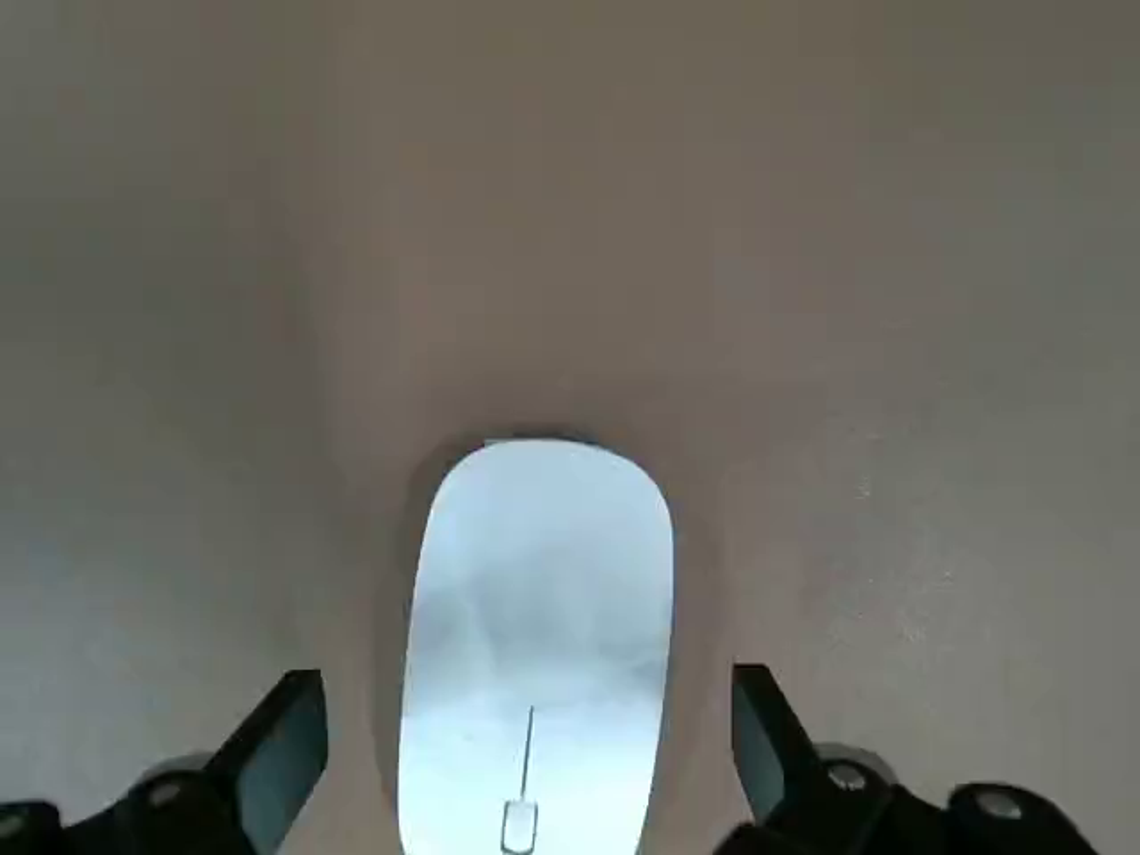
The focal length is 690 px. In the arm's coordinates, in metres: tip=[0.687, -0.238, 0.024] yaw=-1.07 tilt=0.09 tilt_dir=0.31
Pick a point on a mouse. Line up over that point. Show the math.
Mouse: pixel (531, 643)
Going straight down, the gripper lands at: (534, 672)
Error right in the image ≈ -0.001 m
Error up in the image ≈ 0.007 m
Image right, in the arm's axes = (cos(yaw), sin(yaw)) = (cos(-1.07), sin(-1.07)) = (0.480, -0.877)
Image up, in the arm's axes = (-sin(yaw), cos(yaw)) = (0.877, 0.480)
Move = error right × image right + error up × image up = -0.001 × (0.480, -0.877) + 0.007 × (0.877, 0.480) = (0.006, 0.004) m
New position = tip + move = (0.687, -0.238) + (0.006, 0.004) = (0.693, -0.234) m
Distance to move = √(0.006² + 0.004²) = 0.007 m
Lined up before moving (within 0.02 m)? 0.007 < 0.02, so yes
